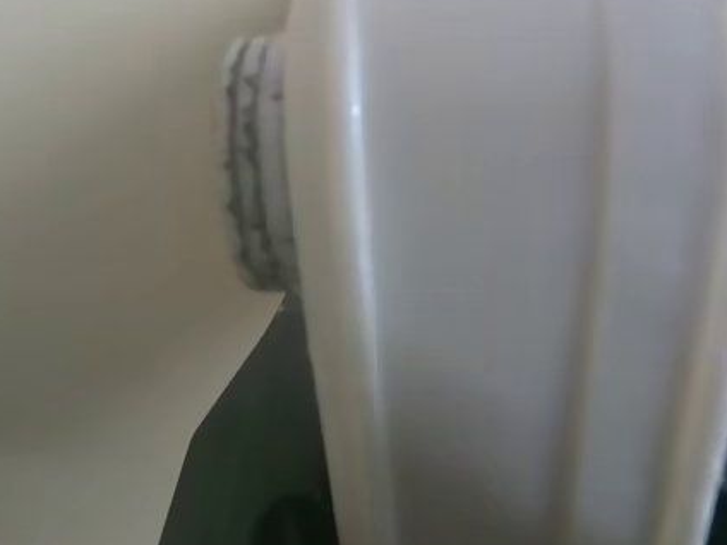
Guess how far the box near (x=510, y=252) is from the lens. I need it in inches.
2.2 inches
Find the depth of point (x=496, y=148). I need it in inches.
2.1 inches
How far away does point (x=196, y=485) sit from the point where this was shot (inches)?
2.5 inches
